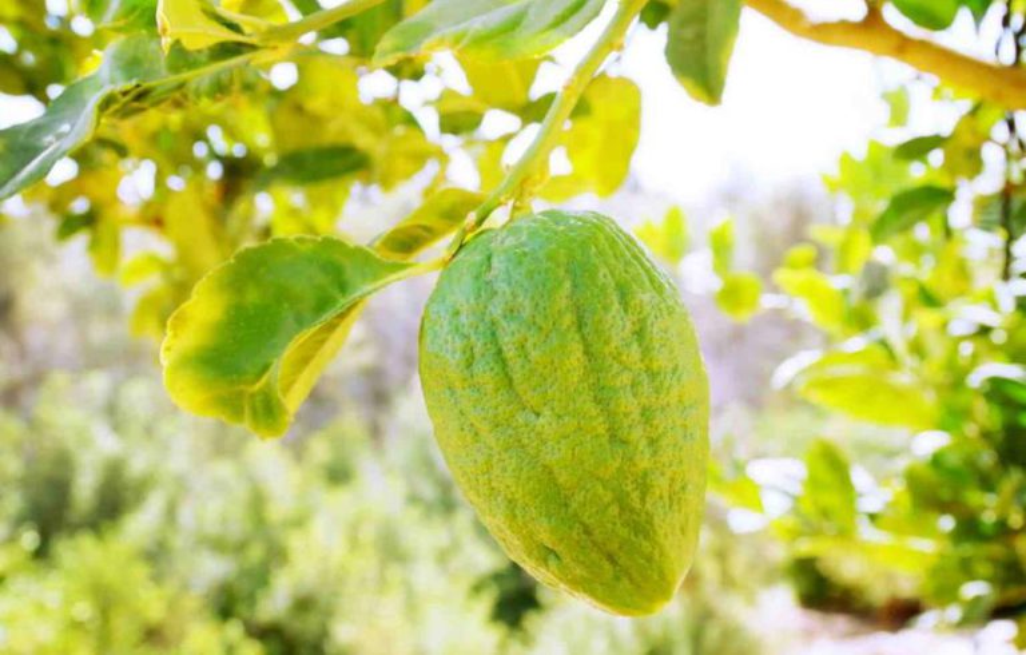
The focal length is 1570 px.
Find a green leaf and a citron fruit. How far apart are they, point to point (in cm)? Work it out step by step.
Green leaf: at (267, 328), depth ≈ 48.6 cm
Citron fruit: at (573, 404), depth ≈ 47.4 cm
Difference across the image ≈ 9.7 cm
Depth difference = 48.6 - 47.4 = 1.2 cm
Straight-line distance = √(difference across the image² + depth difference²) = √(9.7² + 1.2²) = 9.8 cm
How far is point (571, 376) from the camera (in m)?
0.47
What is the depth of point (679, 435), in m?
0.49
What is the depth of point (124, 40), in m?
0.53
